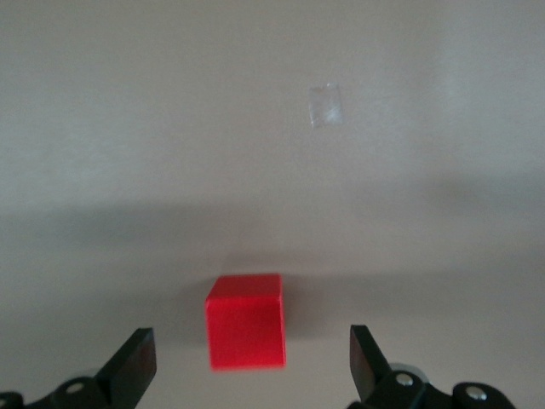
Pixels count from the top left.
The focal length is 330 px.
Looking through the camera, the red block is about 208 mm away.
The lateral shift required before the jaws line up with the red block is 9 mm to the left.
